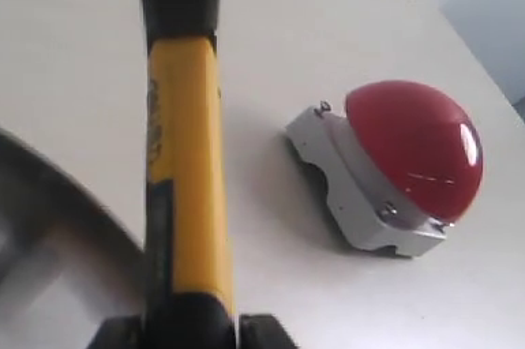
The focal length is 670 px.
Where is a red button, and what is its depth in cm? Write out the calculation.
Position in the image: (416, 132)
Edge pixels: (365, 84), (475, 194)
Size in the image = √((475 - 365)² + (194 - 84)²) = 156 px
True size ≈ 8.1 cm
Depth = focal length · true size / size in the image = 670 · 8.1 / 156 = 34.8 cm
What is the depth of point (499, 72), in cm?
110.3
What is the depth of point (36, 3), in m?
0.31
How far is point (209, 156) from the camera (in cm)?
11.1
